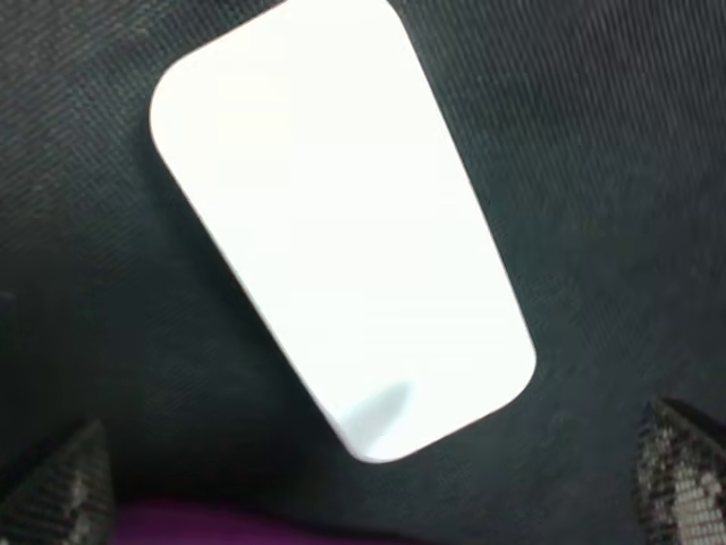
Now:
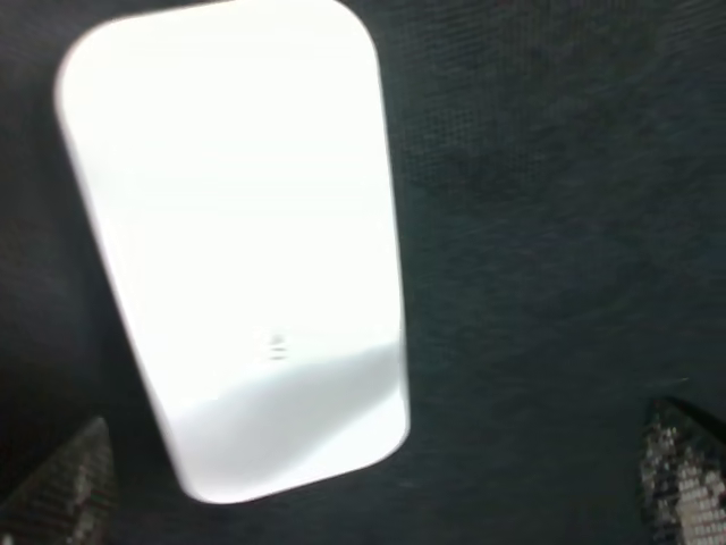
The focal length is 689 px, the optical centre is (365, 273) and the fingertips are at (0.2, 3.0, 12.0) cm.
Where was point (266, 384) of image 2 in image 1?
[402, 353]
